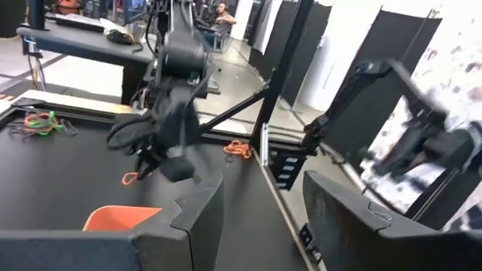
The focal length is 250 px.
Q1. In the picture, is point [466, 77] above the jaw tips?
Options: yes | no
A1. yes

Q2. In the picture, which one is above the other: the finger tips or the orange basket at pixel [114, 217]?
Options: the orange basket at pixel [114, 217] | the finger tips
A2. the finger tips

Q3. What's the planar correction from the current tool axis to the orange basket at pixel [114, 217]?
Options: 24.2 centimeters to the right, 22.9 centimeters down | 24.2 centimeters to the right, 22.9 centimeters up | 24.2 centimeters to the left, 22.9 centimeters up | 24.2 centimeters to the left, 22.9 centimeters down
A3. 24.2 centimeters to the left, 22.9 centimeters down

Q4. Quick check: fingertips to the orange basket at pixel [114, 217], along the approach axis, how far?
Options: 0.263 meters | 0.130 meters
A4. 0.263 meters

